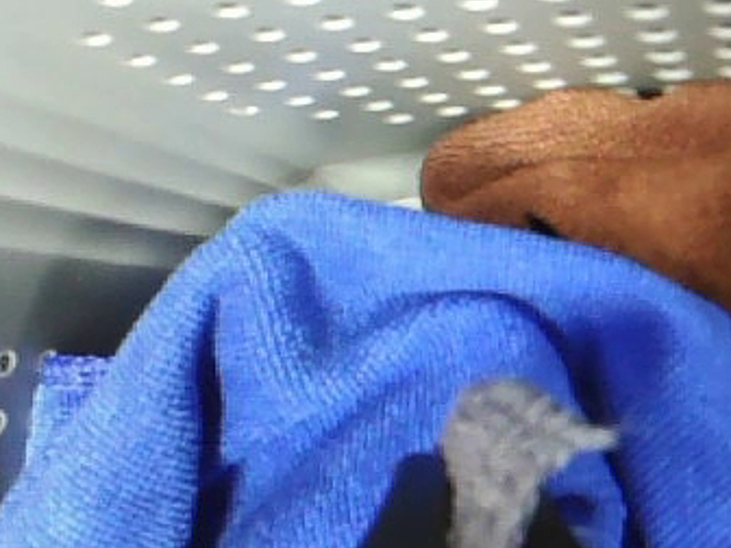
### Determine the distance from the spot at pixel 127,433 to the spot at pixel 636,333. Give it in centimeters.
around 7.3cm

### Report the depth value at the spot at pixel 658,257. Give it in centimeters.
around 16.5cm

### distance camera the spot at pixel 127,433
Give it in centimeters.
around 15.6cm

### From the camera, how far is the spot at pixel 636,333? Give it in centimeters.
around 14.7cm

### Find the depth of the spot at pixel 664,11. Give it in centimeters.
around 14.1cm

